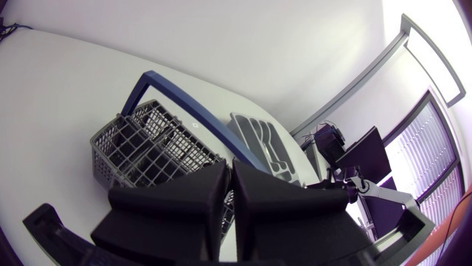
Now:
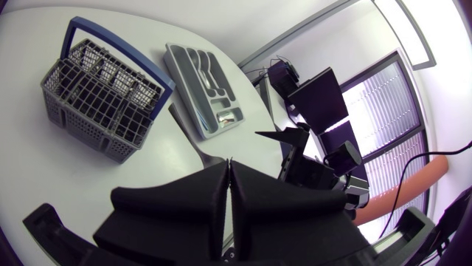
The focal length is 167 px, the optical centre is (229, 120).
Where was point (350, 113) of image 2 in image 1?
[392, 167]
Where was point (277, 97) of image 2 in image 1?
[325, 163]
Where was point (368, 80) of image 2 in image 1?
[406, 129]
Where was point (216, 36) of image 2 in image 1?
[269, 103]
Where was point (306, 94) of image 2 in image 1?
[353, 156]
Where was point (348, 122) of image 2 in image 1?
[391, 178]
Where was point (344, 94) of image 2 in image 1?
[386, 148]
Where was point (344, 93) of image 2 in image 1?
[386, 147]
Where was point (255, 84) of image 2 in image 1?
[303, 150]
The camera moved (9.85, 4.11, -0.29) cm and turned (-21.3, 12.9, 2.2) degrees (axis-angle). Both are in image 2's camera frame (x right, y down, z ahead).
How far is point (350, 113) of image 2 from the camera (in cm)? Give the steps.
Match in image 1: (392, 167)
Lens distortion: too large to triangulate
Depth by eye ≈ 203.7 cm
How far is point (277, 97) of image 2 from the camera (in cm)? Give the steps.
Match in image 1: (325, 163)
Lens distortion: too large to triangulate
Depth by eye ≈ 143.6 cm
